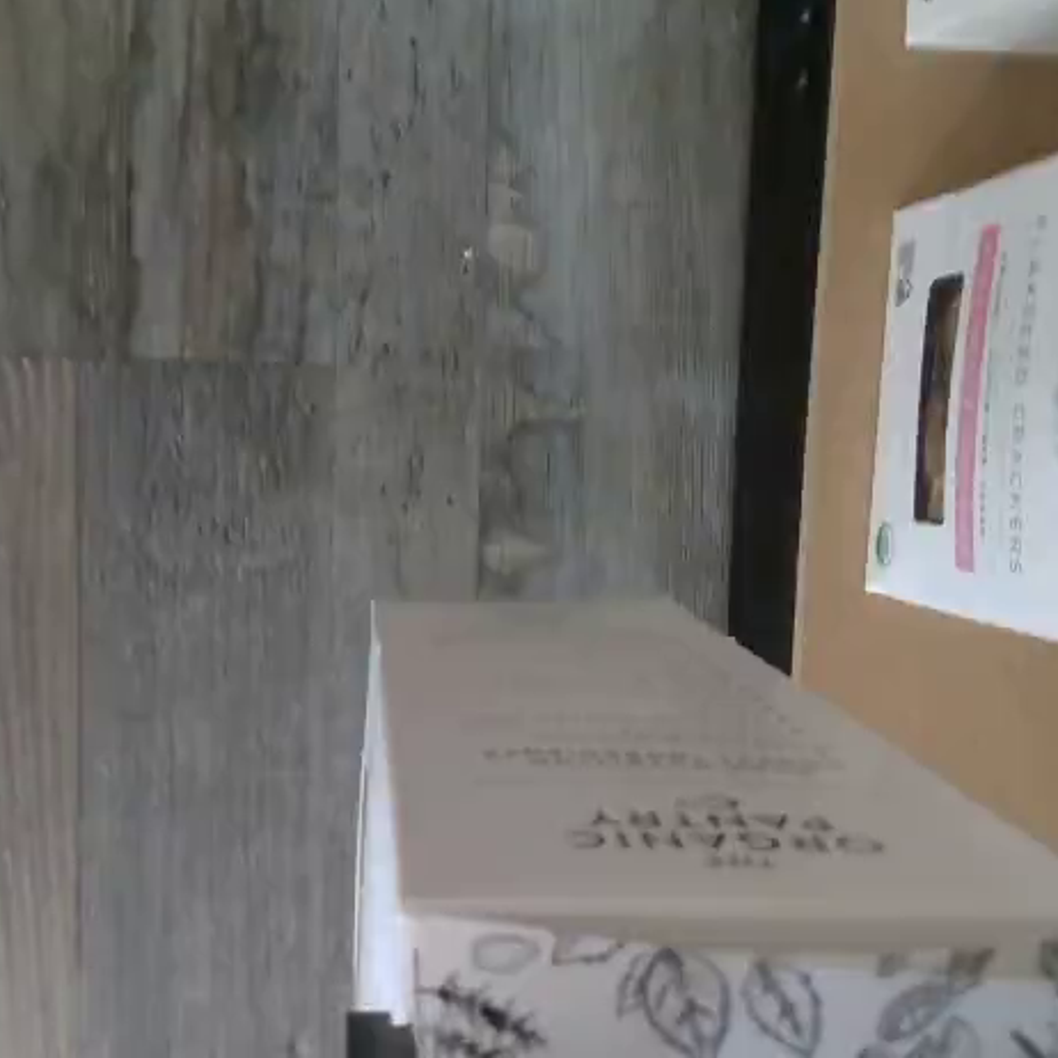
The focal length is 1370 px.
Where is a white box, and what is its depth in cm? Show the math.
Location: (978, 445)
Endpoints: (974, 188), (974, 619)
Apparent span = 619 - 188 = 431 px
True span ≈ 11.9 cm
Distance = focal length · true span / apparent span = 1370 · 11.9 / 431 = 37.8 cm
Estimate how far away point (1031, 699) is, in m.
0.45
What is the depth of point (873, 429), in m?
0.44
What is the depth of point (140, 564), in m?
0.49
